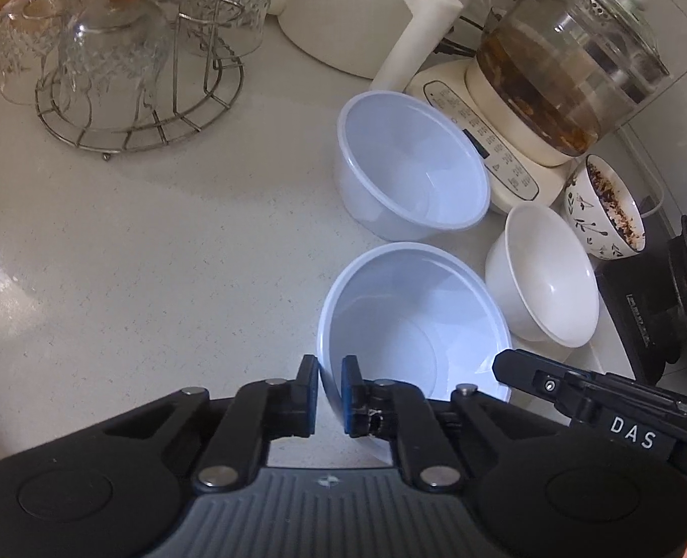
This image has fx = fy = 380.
When the spot at 471,69 and the spot at 49,328 are compared by distance to the camera, the closer is the spot at 49,328.
The scene depth at the dark stove panel at 640,323 is 0.37 metres.
The spot at 43,327 and the dark stove panel at 640,323 sit about 0.59 metres from each other.
Comparing the spot at 43,327 and the spot at 290,410, the smaller distance from the camera belongs to the spot at 290,410.
